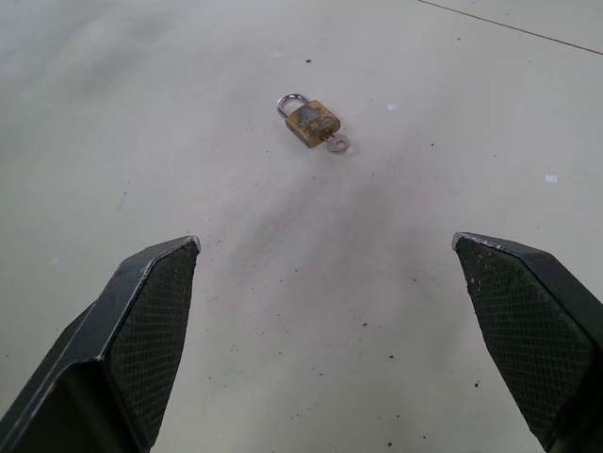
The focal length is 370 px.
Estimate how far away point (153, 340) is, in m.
0.070
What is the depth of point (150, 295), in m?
0.070
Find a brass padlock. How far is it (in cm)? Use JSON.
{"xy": [313, 123], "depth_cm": 19.5}
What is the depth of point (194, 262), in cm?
10.1
